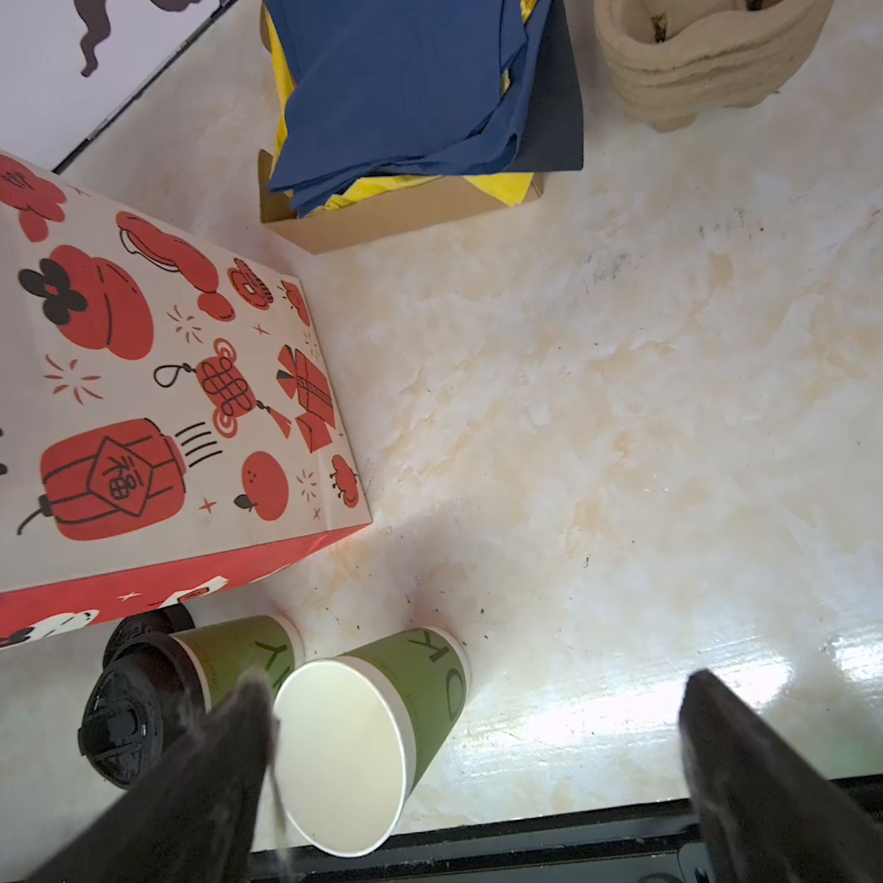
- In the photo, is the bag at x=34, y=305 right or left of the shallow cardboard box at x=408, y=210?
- left
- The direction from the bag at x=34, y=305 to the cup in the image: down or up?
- down
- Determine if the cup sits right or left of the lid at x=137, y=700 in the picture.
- right
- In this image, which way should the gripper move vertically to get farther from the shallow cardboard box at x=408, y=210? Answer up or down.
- down
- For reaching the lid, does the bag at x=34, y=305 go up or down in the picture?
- down
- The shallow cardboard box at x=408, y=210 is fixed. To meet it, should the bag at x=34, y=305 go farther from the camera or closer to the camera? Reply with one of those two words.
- farther
